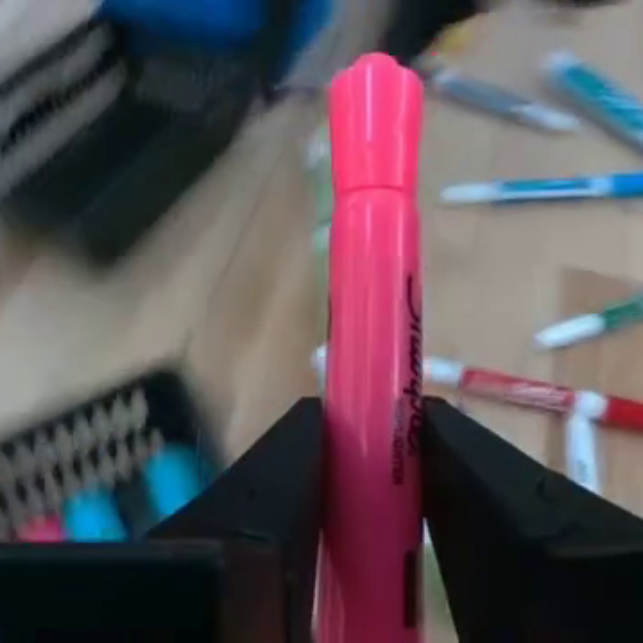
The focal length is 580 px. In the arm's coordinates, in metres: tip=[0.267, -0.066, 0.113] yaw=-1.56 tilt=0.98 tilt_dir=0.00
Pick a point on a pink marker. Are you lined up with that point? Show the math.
Pink marker: at (375, 411)
Where the gripper would land if it went straight down: (374, 427)
Gap right in the image: about -0.001 m
Gap up in the image: about -0.005 m (as if seen from straight overhead; perspective puts the point's pixel above the landing spot)
Image right, in the arm's axes = (cos(yaw), sin(yaw)) = (cos(-1.56), sin(-1.56)) = (0.011, -1.000)
Image up, in the arm's axes = (-sin(yaw), cos(yaw)) = (1.000, 0.011)
Move = gap right * image right + gap up * image up = -0.001 * (0.011, -1.000) + (-0.005) * (1.000, 0.011) = (-0.005, 0.001) m
New position = tip + move = (0.267, -0.066) + (-0.005, 0.001) = (0.262, -0.065) m
Length of the move = sqrt((-0.005)^2 + 0.001^2) = 0.005 m
Lined up (within 0.02 m)? 0.005 < 0.02, so yes
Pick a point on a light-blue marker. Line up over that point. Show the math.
Light-blue marker: at (606, 102)
Where the gripper would land if it went straight down: (374, 427)
Gap right in the image: about 0.163 m
Gap up in the image: about 0.262 m
Image right, in the arm's axes = (cos(yaw), sin(yaw)) = (cos(-1.56), sin(-1.56)) = (0.011, -1.000)
Image up, in the arm's axes = (-sin(yaw), cos(yaw)) = (1.000, 0.011)
Move = gap right * image right + gap up * image up = 0.163 * (0.011, -1.000) + 0.262 * (1.000, 0.011) = (0.264, -0.160) m
New position = tip + move = (0.267, -0.066) + (0.264, -0.160) = (0.531, -0.226) m
Length of the move = sqrt(0.264^2 + (-0.160)^2) = 0.309 m
Lined up to begin with (within 0.02 m)? 0.309 >= 0.02, so no
